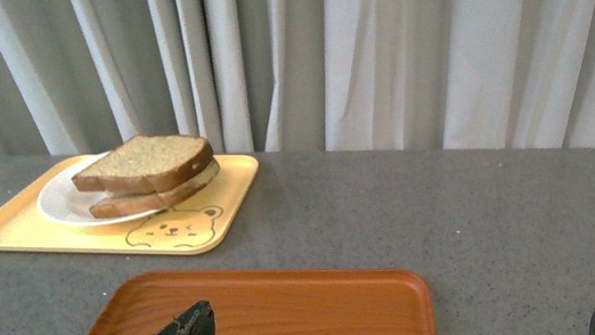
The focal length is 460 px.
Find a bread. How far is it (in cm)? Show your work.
Pixel: (117, 205)
Endpoints: (95, 216), (216, 173)
Size in the image = √((216 - 95)² + (216 - 173)²) = 128 px
Actual size ≈ 15.0 cm
Depth = focal length × actual size / size in the image = 460 × 15.0 / 128 = 53.9 cm
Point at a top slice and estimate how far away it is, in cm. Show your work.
Pixel: (148, 163)
Endpoints: (91, 164), (208, 164)
Size in the image = 208 - 91 = 117 px
Actual size ≈ 14.7 cm
Depth = focal length × actual size / size in the image = 460 × 14.7 / 117 = 57.8 cm
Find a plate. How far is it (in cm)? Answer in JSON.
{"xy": [64, 205], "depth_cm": 56.4}
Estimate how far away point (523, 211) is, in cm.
56.7
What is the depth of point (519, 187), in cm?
61.8
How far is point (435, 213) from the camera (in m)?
0.57
